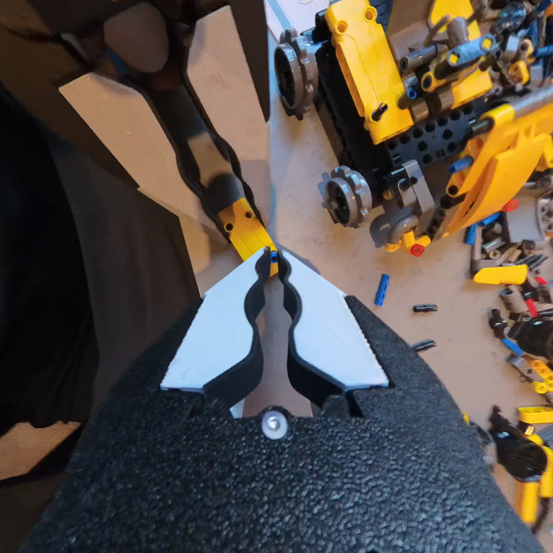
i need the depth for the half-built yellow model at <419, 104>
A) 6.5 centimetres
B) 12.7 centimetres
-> B
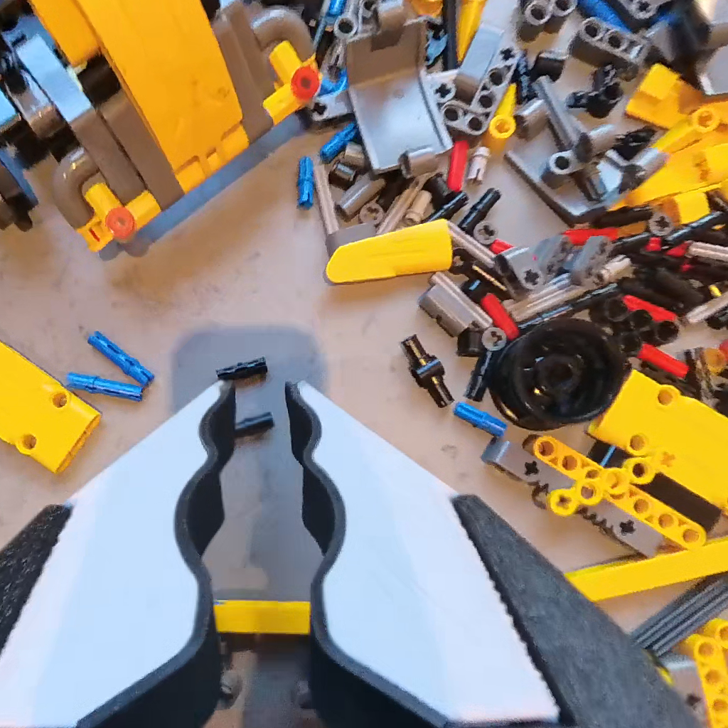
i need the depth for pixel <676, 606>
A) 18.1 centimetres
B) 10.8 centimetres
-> A
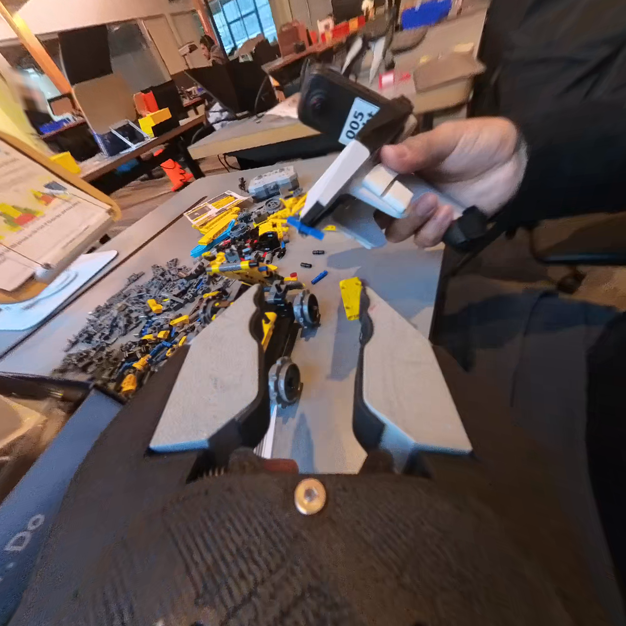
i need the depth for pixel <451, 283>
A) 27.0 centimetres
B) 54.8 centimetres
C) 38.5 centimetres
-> C
